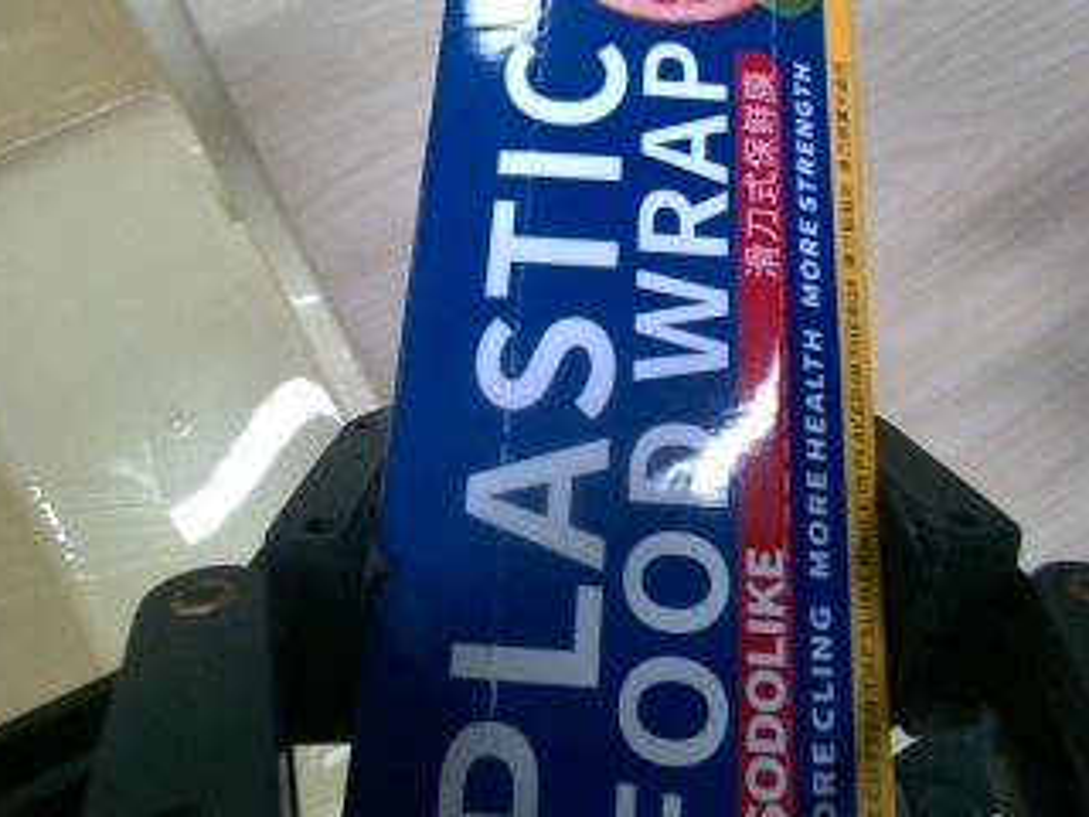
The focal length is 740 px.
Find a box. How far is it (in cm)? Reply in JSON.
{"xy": [624, 658], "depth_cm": 7.6}
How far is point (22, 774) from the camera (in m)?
0.06
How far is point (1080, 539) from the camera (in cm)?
38.1
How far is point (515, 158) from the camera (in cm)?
9.2
